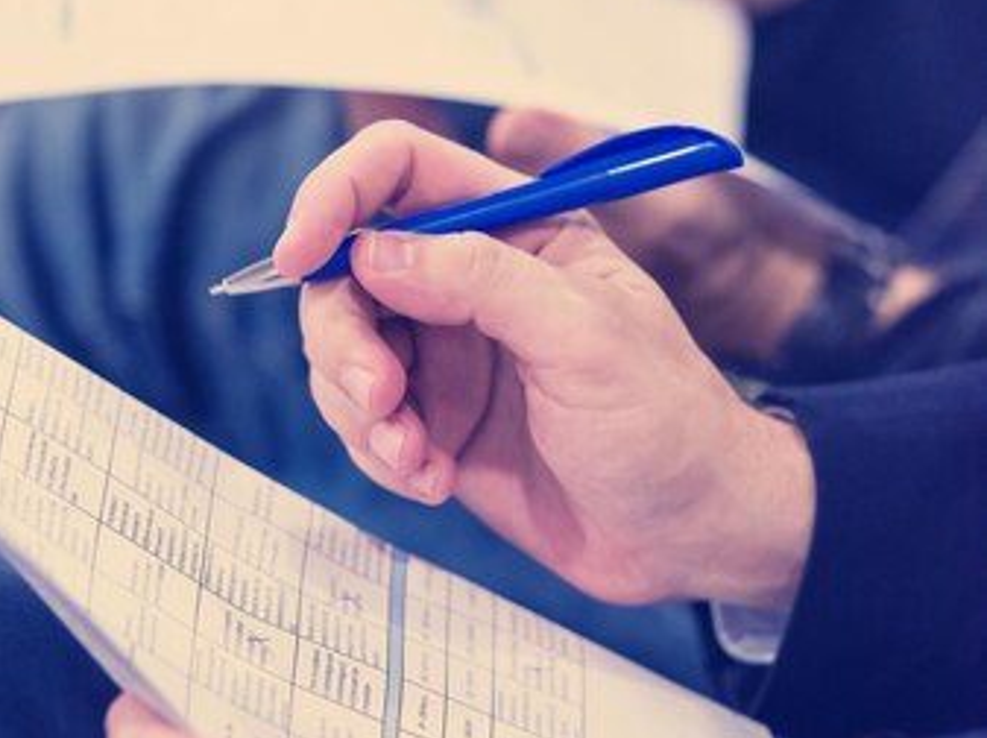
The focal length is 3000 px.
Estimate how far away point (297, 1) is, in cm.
96.2
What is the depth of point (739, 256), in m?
0.98
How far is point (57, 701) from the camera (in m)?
0.78
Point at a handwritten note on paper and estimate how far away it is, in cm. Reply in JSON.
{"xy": [288, 601], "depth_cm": 74.1}
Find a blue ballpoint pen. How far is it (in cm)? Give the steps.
Location: (534, 197)
Opposite edges: (212, 291), (733, 144)
Span in the image = √((733 - 212)² + (291 - 144)²) = 541 px
True span ≈ 13.7 cm
Depth = focal length × true span / span in the image = 3000 × 13.7 / 541 = 76.0 cm
